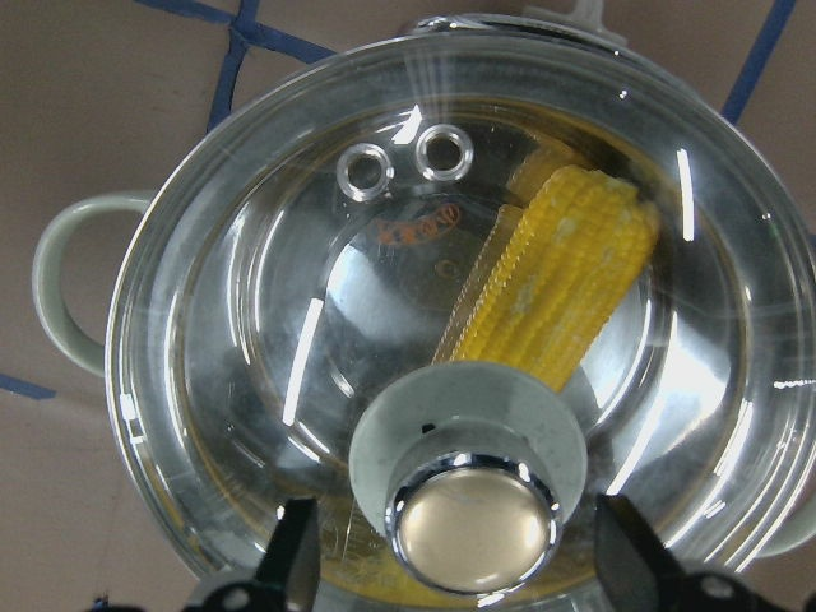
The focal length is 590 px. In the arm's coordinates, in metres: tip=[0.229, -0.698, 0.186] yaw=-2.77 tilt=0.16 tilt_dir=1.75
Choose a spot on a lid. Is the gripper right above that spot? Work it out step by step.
Lid: pixel (315, 258)
Where the gripper would land: (454, 519)
Gap right in the image ≈ -0.060 m
Gap up in the image ≈ 0.048 m
Image right, in the arm's axes = (cos(yaw), sin(yaw)) = (cos(-2.77), sin(-2.77)) = (-0.932, -0.363)
Image up, in the arm's axes = (-sin(yaw), cos(yaw)) = (0.363, -0.932)
Move = gap right × image right + gap up × image up = -0.060 × (-0.932, -0.363) + 0.048 × (0.363, -0.932) = (0.073, -0.023) m
Target = tip + move = (0.229, -0.698) + (0.073, -0.023) = (0.302, -0.721) m
Distance to move = √(0.073² + (-0.023)²) = 0.077 m
Lined up (within 0.02 m)? 0.077 ≥ 0.02, so no
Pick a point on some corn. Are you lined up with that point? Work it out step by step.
Corn: pixel (582, 241)
Where the gripper would land: (454, 519)
Gap right in the image ≈ 0.052 m
Gap up in the image ≈ 0.061 m
Image right, in the arm's axes = (cos(yaw), sin(yaw)) = (cos(-2.77), sin(-2.77)) = (-0.932, -0.363)
Image up, in the arm's axes = (-sin(yaw), cos(yaw)) = (0.363, -0.932)
Move = gap right × image right + gap up × image up = 0.052 × (-0.932, -0.363) + 0.061 × (0.363, -0.932) = (-0.026, -0.076) m
Target = tip + move = (0.229, -0.698) + (-0.026, -0.076) = (0.203, -0.774) m
Distance to move = √((-0.026)² + (-0.076)²) = 0.080 m
Lined up (within 0.02 m)? 0.080 ≥ 0.02, so no
